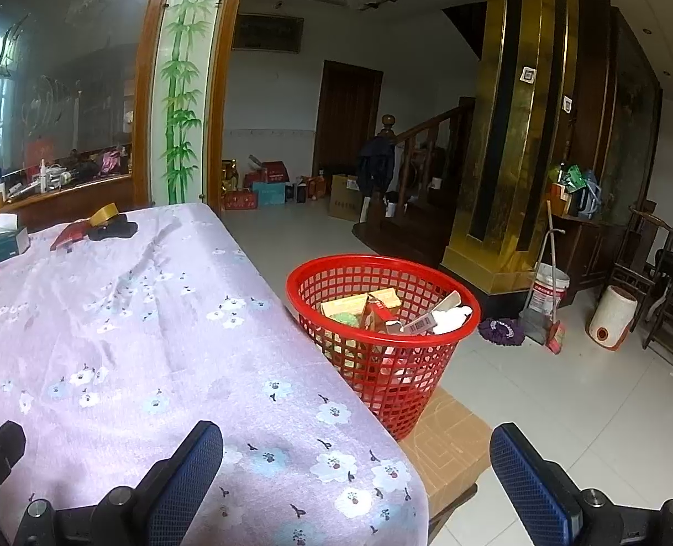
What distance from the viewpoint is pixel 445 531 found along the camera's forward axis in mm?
756

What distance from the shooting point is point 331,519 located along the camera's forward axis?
0.470 feet

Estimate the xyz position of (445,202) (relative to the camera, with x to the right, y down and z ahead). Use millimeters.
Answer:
(1011, -694, 3063)

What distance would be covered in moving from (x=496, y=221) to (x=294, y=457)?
189.2cm

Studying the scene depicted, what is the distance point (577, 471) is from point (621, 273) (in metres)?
1.992

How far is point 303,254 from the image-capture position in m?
2.728

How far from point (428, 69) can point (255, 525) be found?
5.897m

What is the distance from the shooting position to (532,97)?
1406 mm

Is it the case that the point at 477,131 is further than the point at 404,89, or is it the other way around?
the point at 404,89

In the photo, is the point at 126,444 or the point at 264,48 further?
the point at 264,48

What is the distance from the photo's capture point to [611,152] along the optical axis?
2.122 m

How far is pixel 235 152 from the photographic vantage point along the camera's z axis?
4.248m

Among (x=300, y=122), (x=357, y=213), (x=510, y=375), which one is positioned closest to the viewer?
(x=510, y=375)

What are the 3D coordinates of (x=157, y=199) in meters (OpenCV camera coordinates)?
(-0.659, -0.293, 1.114)

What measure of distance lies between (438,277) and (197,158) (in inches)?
41.29

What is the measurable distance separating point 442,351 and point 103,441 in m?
0.294

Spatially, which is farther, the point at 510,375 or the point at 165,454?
the point at 510,375

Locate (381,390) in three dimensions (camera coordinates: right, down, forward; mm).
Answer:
(43, 112, 309)

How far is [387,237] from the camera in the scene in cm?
302.2

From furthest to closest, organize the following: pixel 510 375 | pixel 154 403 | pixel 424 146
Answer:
1. pixel 424 146
2. pixel 510 375
3. pixel 154 403

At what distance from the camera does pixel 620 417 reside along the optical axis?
1184 mm

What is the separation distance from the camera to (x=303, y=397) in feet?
0.740

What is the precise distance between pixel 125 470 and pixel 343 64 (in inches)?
206.90
